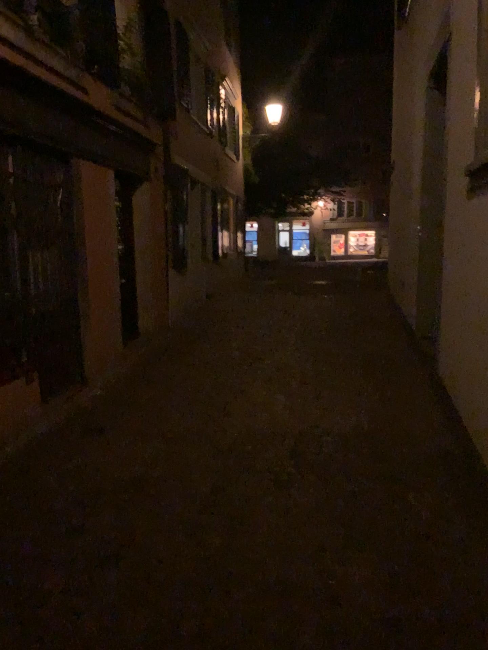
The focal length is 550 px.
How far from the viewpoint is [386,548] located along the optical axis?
2615 millimetres

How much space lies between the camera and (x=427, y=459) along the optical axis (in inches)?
139

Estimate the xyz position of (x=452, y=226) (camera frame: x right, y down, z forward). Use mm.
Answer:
(1583, -695, 4133)

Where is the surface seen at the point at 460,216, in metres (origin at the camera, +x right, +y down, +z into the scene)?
(1.57, -0.74, 3.95)

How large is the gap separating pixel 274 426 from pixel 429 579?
1.94m

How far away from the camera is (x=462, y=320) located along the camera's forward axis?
383 centimetres

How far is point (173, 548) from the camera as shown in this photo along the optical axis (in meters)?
2.72

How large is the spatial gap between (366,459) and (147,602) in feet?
5.75

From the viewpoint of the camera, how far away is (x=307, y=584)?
2.40 m

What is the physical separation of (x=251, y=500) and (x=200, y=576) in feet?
2.33

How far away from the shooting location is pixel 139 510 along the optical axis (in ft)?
10.1

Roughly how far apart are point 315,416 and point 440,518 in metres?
1.62

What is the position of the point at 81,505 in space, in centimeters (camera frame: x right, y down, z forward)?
(-92, 107, 312)

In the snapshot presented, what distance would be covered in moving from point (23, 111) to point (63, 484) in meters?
2.67

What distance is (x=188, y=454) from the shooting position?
3.78 metres

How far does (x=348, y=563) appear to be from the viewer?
252 cm

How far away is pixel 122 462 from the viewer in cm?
366
